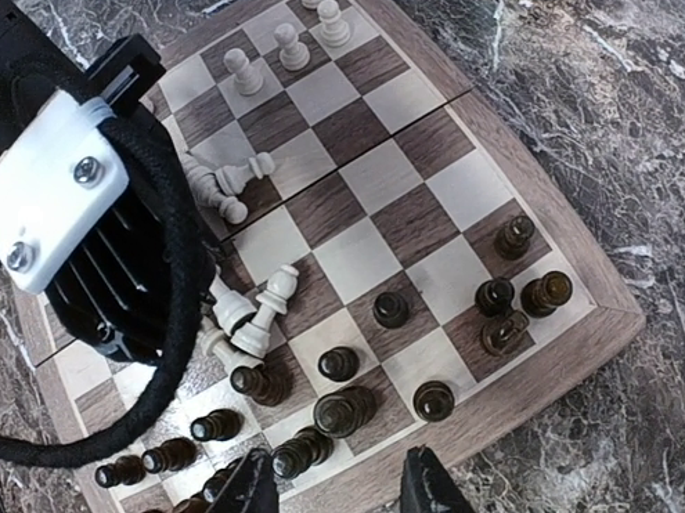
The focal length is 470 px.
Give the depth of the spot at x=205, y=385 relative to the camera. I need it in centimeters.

Close to 21.1 centimeters.

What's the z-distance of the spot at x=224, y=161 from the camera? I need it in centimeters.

The spot at x=224, y=161 sits about 23.7 centimeters away.

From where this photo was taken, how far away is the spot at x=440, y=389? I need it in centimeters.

About 18.7 centimeters.

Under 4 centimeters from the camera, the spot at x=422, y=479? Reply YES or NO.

NO.

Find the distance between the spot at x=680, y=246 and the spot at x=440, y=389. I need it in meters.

That's roughly 0.154 meters.

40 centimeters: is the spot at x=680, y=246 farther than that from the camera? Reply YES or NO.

NO.

